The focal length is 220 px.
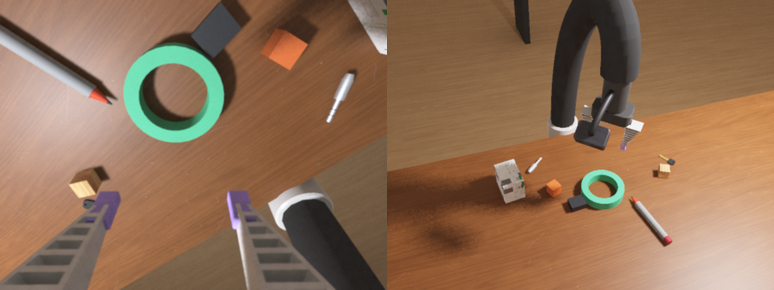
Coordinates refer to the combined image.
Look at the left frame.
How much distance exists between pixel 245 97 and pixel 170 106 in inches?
3.57

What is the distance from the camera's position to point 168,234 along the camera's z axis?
15.58 inches

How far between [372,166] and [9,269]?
1.734 meters

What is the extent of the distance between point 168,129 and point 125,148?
75 millimetres

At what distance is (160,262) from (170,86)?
35.6 cm

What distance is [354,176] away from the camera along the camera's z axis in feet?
4.594

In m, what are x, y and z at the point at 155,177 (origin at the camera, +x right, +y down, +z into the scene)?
(-0.057, 0.049, 0.326)

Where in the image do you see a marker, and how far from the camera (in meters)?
[50, 65], 0.226 meters

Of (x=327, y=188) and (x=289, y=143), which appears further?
(x=327, y=188)

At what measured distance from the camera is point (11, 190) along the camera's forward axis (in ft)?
1.087

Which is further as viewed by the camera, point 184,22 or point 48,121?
point 48,121

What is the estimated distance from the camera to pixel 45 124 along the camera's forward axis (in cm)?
27.6

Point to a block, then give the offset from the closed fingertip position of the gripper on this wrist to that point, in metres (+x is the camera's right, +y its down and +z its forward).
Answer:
(216, 30), offset (0.033, -0.138, 0.084)

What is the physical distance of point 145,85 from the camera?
254 millimetres

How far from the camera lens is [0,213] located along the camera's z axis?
356 mm

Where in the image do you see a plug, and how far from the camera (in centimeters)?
(341, 93), 25.4 centimeters

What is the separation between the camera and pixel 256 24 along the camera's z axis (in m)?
0.224

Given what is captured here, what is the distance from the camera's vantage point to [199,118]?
0.844ft

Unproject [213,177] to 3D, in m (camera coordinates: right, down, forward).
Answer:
(0.030, 0.049, 0.329)
